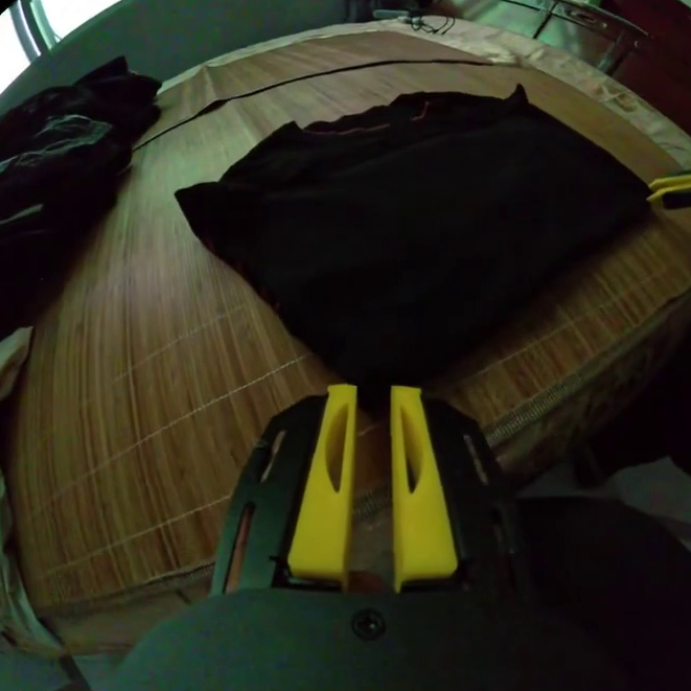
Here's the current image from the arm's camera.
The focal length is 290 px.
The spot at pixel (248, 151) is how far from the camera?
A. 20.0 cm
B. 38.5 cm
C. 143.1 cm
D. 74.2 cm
B
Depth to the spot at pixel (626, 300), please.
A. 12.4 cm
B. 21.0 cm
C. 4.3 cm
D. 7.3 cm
B
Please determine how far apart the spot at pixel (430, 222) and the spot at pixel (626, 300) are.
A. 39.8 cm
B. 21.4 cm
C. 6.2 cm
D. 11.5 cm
B
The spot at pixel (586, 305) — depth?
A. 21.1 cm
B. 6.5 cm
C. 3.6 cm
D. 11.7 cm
A
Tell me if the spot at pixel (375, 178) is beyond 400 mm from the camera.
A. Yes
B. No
B
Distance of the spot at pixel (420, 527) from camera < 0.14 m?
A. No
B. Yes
B
